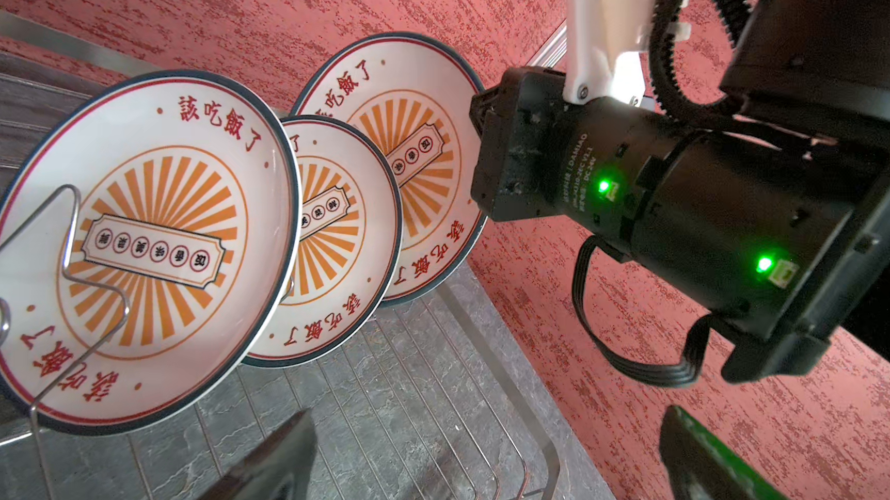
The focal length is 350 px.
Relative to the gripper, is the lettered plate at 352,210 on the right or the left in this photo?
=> Left.
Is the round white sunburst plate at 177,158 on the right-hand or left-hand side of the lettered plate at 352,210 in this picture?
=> Left.
